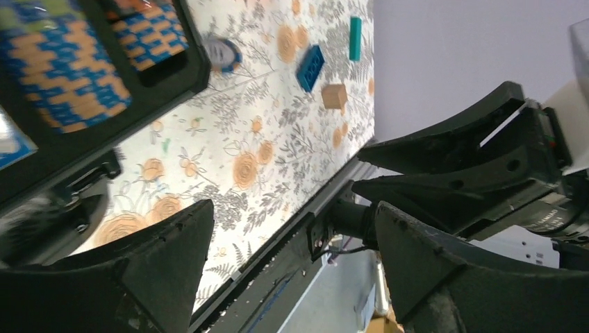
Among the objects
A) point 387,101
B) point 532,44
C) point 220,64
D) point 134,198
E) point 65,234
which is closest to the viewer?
point 65,234

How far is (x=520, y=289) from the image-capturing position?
0.052 metres

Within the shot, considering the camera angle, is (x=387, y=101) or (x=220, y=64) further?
(x=387, y=101)

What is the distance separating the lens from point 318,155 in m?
0.496

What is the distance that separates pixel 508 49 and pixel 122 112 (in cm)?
70.3

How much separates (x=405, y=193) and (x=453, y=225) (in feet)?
0.130

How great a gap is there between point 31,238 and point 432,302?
0.203m

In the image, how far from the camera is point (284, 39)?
14.81 inches

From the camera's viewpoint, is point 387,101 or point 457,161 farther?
point 387,101

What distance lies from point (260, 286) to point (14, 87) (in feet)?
1.103

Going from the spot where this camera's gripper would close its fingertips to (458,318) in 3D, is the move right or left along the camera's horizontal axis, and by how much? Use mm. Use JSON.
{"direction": "right", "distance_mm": 42}

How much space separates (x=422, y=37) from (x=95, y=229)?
69.8cm

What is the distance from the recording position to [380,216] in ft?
0.452

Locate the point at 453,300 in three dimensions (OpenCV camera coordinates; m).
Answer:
(0.039, 0.033, 0.074)

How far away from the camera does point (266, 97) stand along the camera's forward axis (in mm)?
358

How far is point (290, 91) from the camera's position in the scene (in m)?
0.403

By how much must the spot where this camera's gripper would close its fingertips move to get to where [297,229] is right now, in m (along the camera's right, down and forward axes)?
(0.005, 0.075, 0.313)

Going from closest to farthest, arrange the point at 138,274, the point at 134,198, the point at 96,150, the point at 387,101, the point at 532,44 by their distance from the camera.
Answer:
the point at 138,274 → the point at 96,150 → the point at 134,198 → the point at 532,44 → the point at 387,101

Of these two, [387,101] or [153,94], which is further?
[387,101]

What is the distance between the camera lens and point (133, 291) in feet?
0.256

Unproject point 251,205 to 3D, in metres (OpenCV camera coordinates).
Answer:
(-0.053, 0.043, 0.357)

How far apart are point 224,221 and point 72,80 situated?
21.7cm

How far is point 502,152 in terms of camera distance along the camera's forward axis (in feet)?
0.658

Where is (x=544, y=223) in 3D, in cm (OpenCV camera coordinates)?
(16.7, 3.6, 19.9)

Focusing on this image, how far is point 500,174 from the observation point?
0.171m

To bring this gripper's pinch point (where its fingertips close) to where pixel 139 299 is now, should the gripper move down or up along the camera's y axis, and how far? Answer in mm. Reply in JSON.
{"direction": "down", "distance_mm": 17}

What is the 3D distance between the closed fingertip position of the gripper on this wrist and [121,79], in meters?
0.113
